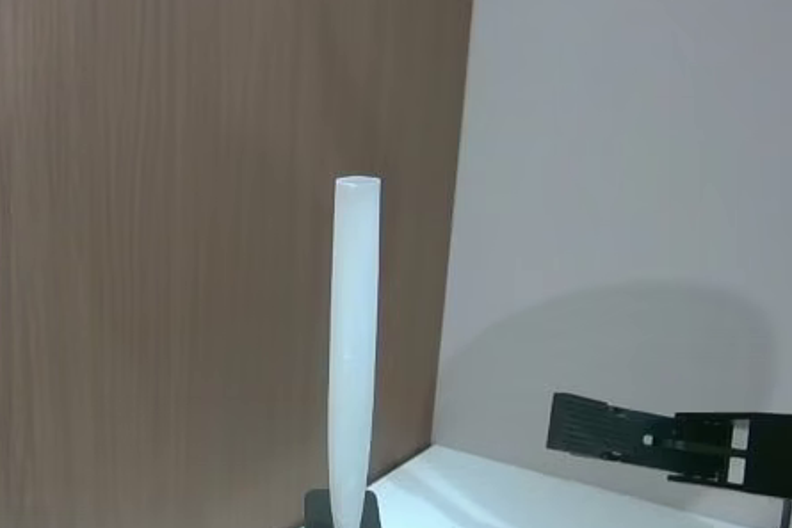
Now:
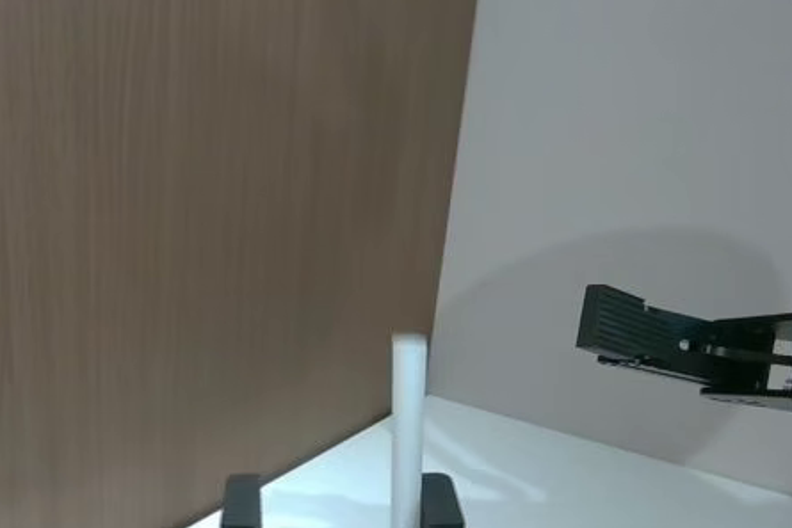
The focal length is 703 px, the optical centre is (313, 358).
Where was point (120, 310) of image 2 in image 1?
[133, 389]
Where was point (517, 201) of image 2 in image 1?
[513, 257]
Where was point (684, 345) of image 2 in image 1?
[647, 440]
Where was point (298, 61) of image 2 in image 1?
[296, 145]
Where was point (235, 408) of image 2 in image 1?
[245, 472]
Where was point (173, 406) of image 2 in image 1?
[185, 475]
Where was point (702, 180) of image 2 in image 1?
[689, 235]
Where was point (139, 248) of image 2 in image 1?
[151, 330]
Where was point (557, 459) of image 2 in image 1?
[563, 508]
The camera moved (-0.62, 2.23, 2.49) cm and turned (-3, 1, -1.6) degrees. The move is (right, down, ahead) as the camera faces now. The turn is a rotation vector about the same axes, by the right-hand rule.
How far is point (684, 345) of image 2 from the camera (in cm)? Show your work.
Same point in image 1: (647, 440)
Lens distortion: small
With the camera's turn undone = (647, 440) rotated by (3, -1, 1.6) degrees = (629, 411)
Disparity in y = 411 - 345 = 66 px
Pixels from centre = 411 - 358 = 53 px
Depth = (focal length · move down - pixels from centre · move ahead) / disparity = (703 · 2.23 - 53 · 2.49) / 66 = (1567.69 - 131.97) / 66 = 1435.72 / 66 = 21.8 cm
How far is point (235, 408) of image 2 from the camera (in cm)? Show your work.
Same point in image 1: (245, 472)
Lens distortion: small
With the camera's turn undone = (245, 472) rotated by (3, -1, 1.6) degrees = (230, 433)
Disparity in y = 433 - 408 = 25 px
Pixels from centre = 433 - 358 = 75 px
Depth = (focal length · move down - pixels from centre · move ahead) / disparity = (703 · 2.23 - 75 · 2.49) / 25 = (1567.69 - 186.75) / 25 = 1380.94 / 25 = 55.2 cm
